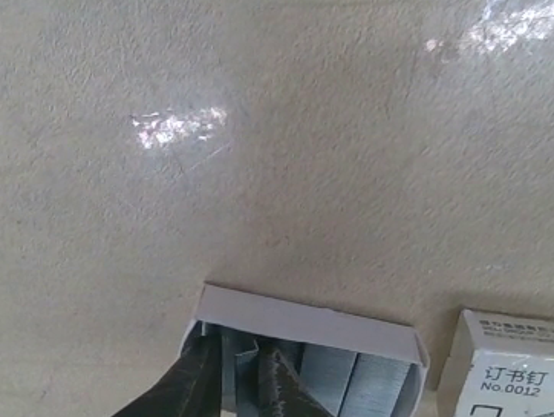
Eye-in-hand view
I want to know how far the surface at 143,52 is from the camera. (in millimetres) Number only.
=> 121
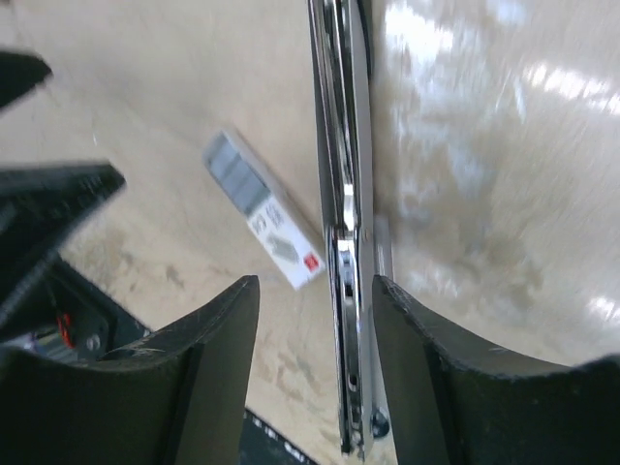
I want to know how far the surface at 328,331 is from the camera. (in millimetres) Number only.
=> 253
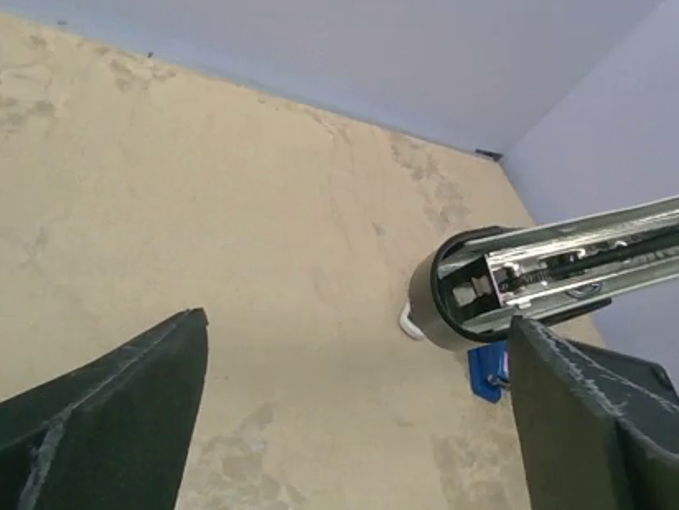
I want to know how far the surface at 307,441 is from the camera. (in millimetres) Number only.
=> 462
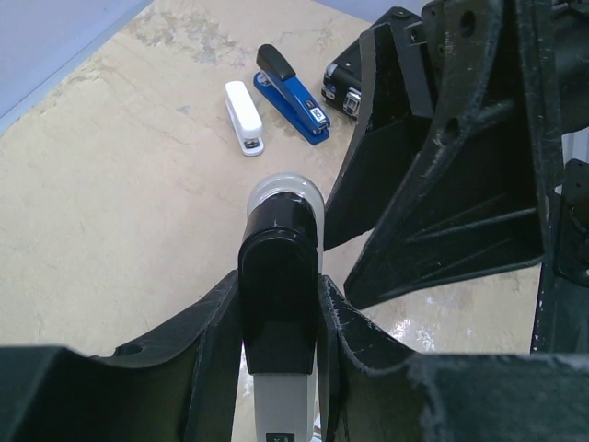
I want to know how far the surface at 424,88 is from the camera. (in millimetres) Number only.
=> 171
